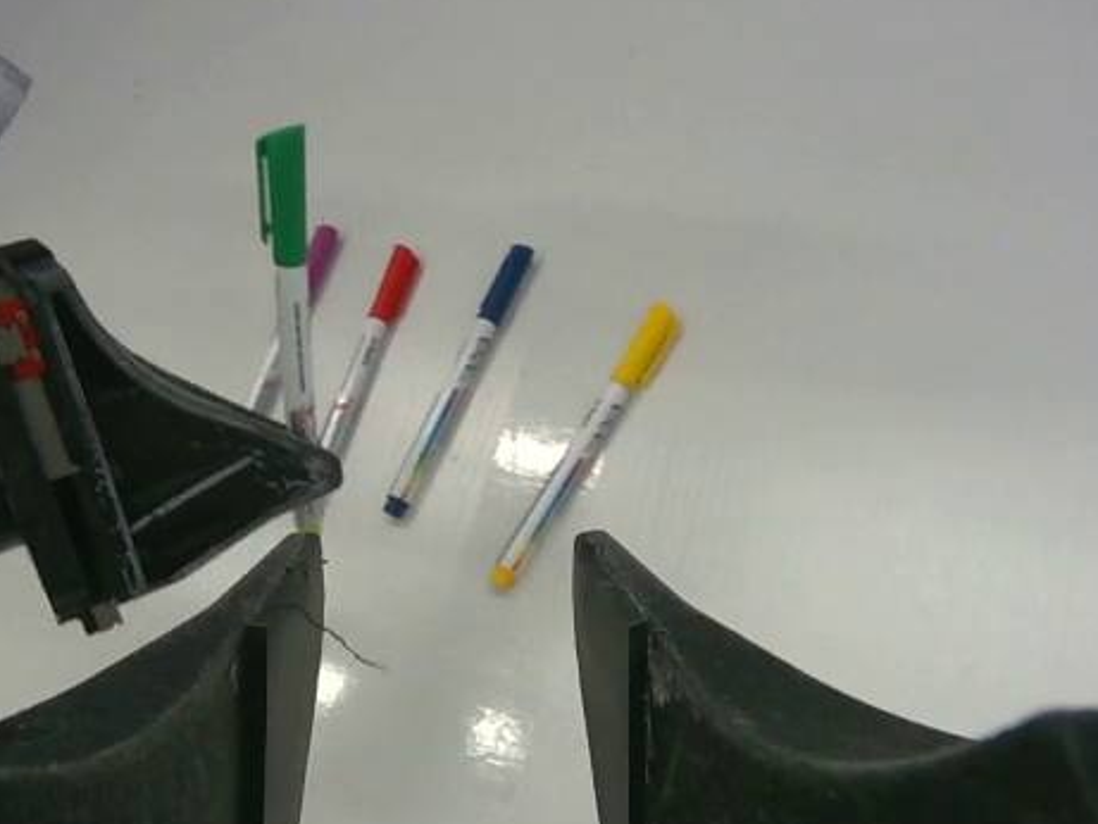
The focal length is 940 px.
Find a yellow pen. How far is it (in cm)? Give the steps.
Location: (589, 437)
Endpoints: (504, 589), (672, 310)
Span in the image = √((672 − 504)² + (589 − 310)²) = 326 px
Real span ≈ 14.0 cm
Depth = focal length × real span / span in the image = 940 × 14.0 / 326 = 40.4 cm
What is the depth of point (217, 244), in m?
0.52
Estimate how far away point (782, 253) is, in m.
0.41
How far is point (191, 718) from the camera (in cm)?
7.8
